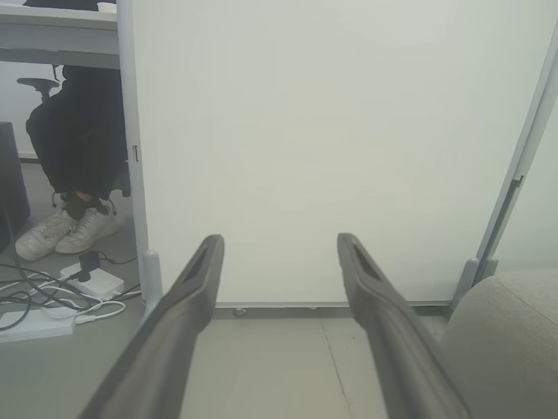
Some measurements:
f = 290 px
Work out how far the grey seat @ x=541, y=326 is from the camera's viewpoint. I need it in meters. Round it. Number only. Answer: 0.44
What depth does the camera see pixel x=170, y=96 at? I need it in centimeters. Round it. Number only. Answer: 60
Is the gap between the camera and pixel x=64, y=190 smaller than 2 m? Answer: Yes
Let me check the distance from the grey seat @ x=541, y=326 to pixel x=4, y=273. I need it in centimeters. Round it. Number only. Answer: 149
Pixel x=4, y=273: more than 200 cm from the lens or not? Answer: No
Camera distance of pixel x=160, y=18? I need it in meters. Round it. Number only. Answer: 0.55
